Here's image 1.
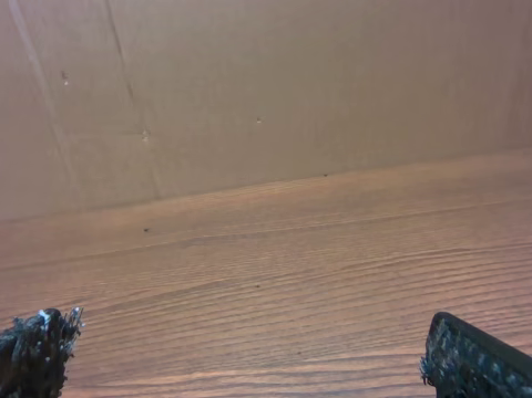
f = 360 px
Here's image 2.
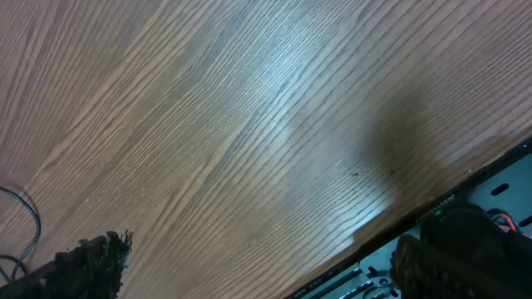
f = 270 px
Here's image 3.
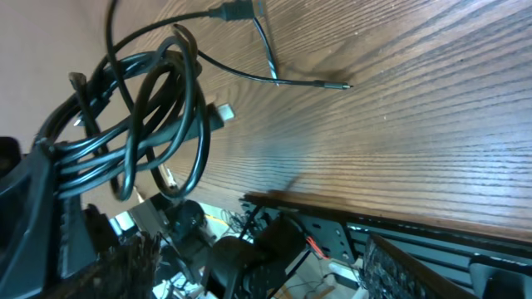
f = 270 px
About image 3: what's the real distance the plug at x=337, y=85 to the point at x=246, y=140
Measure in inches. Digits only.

8.3

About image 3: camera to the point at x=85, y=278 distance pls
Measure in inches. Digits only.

2.4

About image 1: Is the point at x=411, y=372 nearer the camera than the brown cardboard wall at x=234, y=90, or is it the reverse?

point at x=411, y=372

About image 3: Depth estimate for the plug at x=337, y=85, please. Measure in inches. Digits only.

10.9

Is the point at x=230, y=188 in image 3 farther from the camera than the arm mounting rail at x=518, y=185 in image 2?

yes

